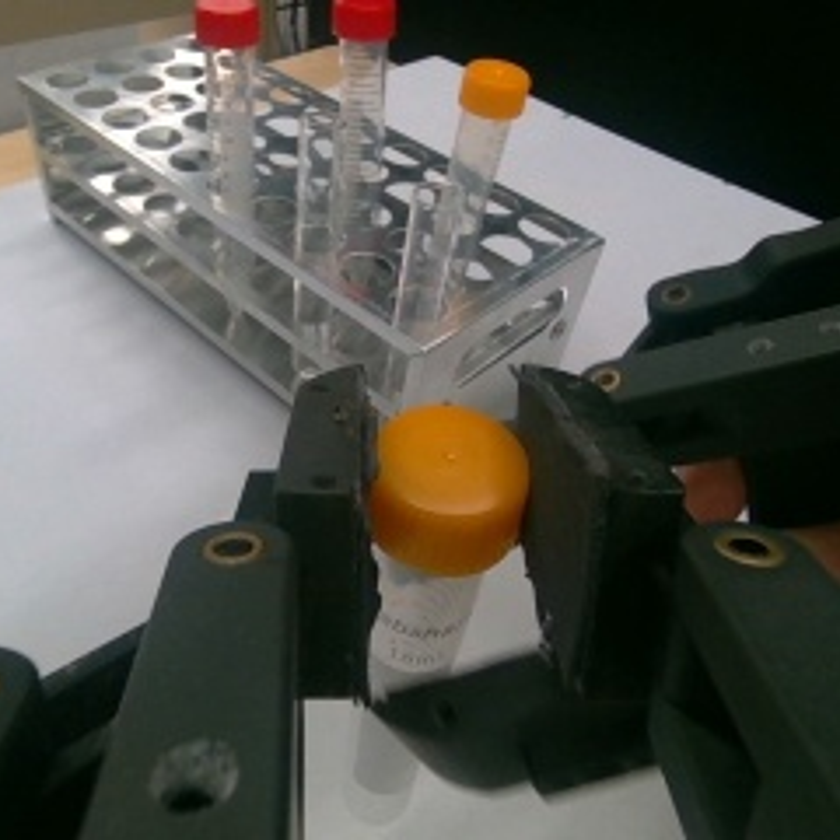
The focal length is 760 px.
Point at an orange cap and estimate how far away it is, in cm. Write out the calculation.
Position in the image: (495, 78)
Edge pixels: (463, 89), (526, 89)
Size in the image = 526 - 463 = 63 px
Physical size ~ 1.9 cm
Depth = focal length * physical size / size in the image = 760 * 1.9 / 63 = 22.9 cm
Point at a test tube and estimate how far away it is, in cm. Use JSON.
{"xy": [449, 491], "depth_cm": 9.1}
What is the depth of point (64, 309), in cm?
33.7
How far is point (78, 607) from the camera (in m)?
0.24
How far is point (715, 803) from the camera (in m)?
0.07
